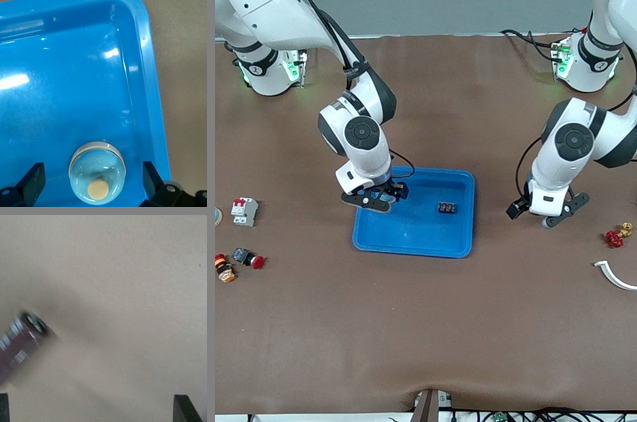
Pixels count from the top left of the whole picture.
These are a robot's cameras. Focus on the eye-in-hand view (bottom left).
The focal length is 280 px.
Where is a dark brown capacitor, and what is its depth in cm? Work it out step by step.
Pixel: (11, 349)
Edge pixels: (0, 339), (23, 362)
Size in the image = sqrt((23 - 0)**2 + (362 - 339)**2) = 33 px
Physical size ~ 2.6 cm
Distance = focal length * physical size / size in the image = 280 * 2.6 / 33 = 22.1 cm
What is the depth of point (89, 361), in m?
0.247
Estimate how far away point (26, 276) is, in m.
0.234
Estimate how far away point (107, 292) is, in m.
0.235
